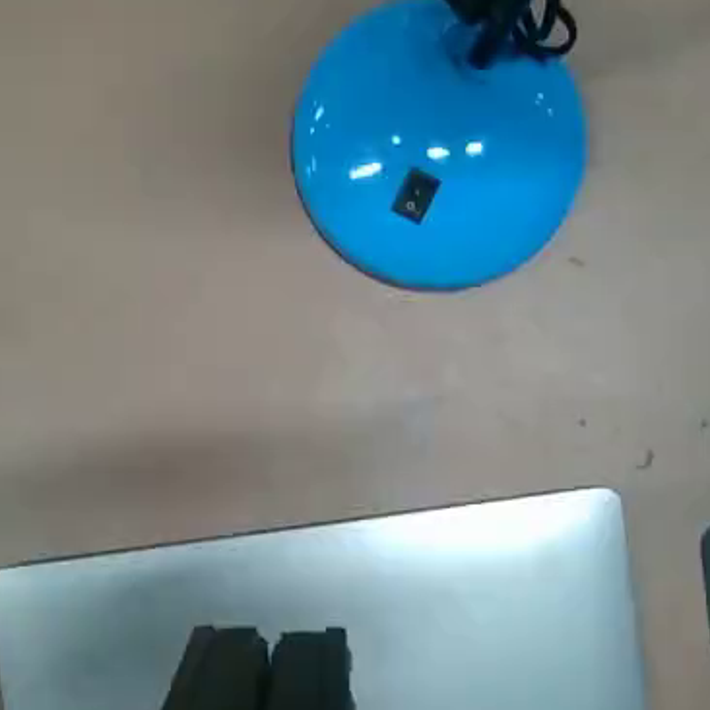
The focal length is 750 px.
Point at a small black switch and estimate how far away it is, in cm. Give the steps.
Pixel: (416, 194)
Edge pixels: (405, 215), (426, 174)
Size in pixels = √((426 − 405)² + (215 − 174)²) = 46 px
Actual size ≈ 2.0 cm
Distance from the camera = focal length × actual size / size in pixels = 750 × 2.0 / 46 = 32.6 cm
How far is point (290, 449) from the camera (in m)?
0.364
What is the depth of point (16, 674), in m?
0.359
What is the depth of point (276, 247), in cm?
36.2
